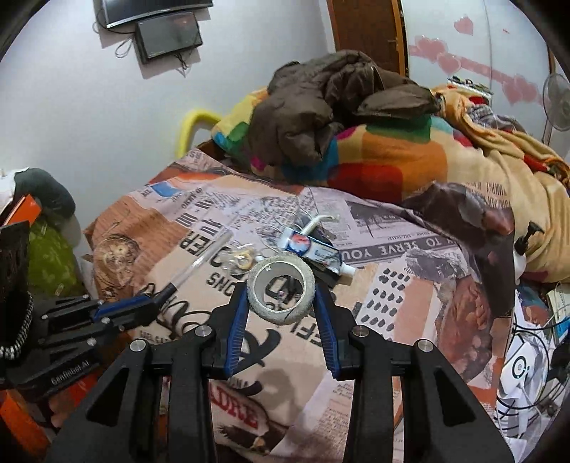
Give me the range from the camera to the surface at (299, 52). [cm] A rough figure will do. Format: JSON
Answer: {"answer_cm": 161}
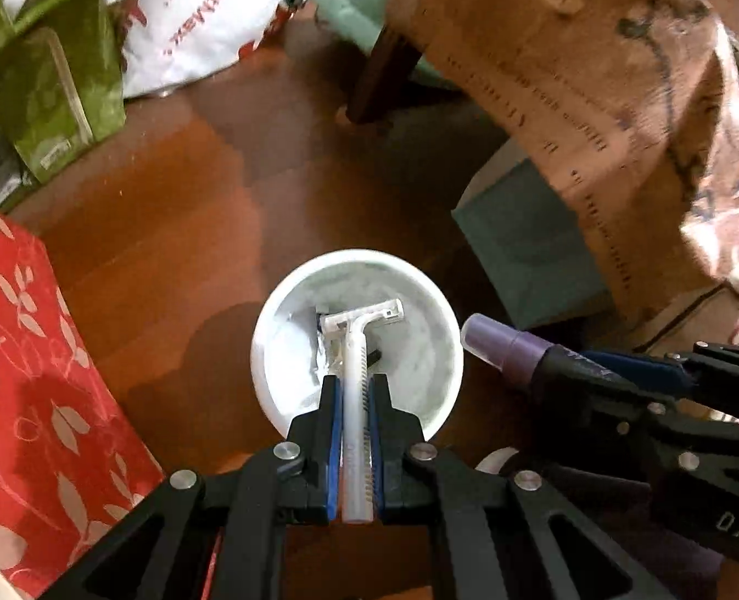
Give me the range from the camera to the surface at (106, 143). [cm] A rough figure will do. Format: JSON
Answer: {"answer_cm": 38}
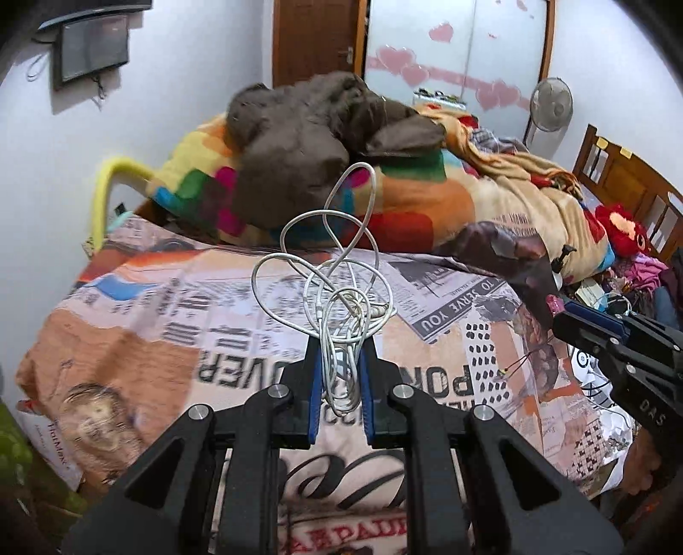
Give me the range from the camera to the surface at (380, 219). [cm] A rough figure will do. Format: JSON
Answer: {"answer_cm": 47}
